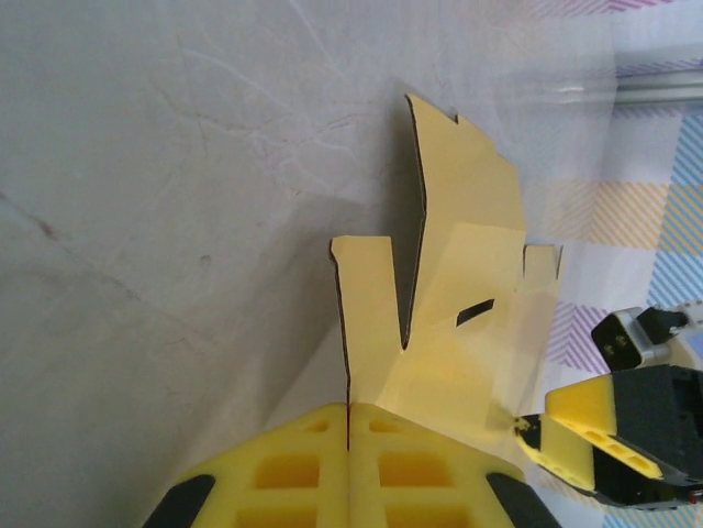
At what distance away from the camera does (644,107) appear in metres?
0.57

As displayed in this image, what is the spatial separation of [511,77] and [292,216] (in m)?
0.15

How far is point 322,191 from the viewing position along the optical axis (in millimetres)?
97

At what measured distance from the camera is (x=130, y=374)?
0.07m

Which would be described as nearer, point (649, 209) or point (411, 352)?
point (411, 352)

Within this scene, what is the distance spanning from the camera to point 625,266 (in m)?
0.58

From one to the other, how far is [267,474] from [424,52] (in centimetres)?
11.6

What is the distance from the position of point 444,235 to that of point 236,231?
0.07m

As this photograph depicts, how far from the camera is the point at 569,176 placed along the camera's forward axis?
0.36 metres

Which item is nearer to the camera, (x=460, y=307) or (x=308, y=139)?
(x=308, y=139)

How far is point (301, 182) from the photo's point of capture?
0.09 metres

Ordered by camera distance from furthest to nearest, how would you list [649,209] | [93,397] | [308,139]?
[649,209]
[308,139]
[93,397]

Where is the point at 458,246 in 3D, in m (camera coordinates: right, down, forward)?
(0.038, -0.006, 0.144)

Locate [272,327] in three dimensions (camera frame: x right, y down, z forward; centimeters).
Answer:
(-1.5, 1.3, 9.1)

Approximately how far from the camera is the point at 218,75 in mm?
70

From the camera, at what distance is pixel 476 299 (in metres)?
0.17

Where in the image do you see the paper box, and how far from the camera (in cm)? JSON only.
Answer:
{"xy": [467, 297], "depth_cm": 15.9}

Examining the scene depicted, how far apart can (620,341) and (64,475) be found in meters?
0.35
